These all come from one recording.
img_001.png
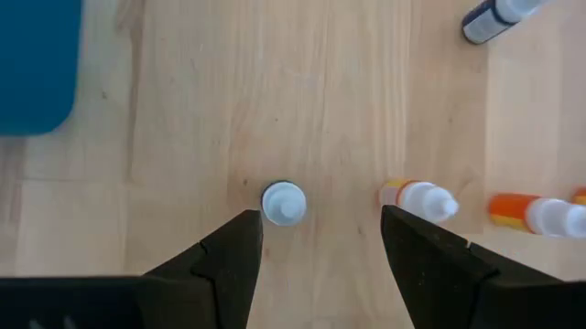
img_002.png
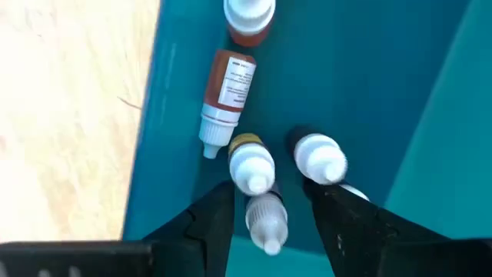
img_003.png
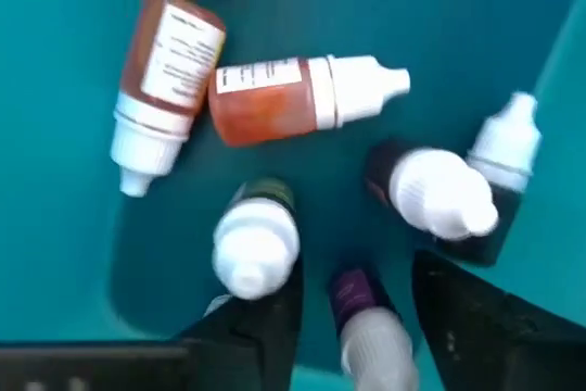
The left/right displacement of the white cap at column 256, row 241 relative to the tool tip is 2 centimetres left.
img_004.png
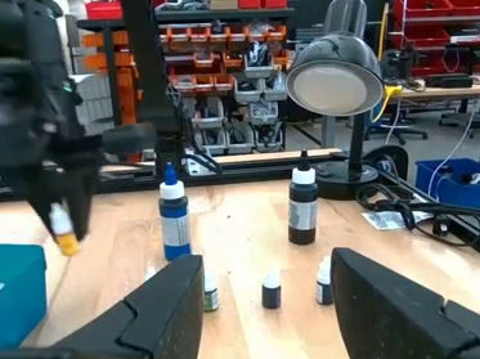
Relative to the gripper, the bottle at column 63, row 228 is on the left.
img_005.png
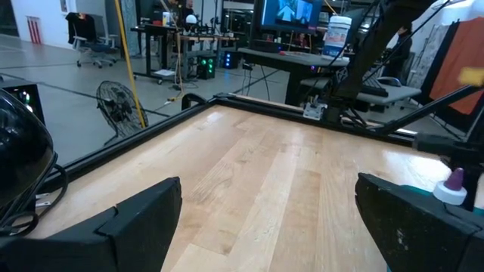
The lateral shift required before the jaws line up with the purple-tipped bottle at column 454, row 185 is 23 centimetres right.
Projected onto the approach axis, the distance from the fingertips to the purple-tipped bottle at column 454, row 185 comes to 15 centimetres.
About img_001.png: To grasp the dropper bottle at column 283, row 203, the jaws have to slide left.
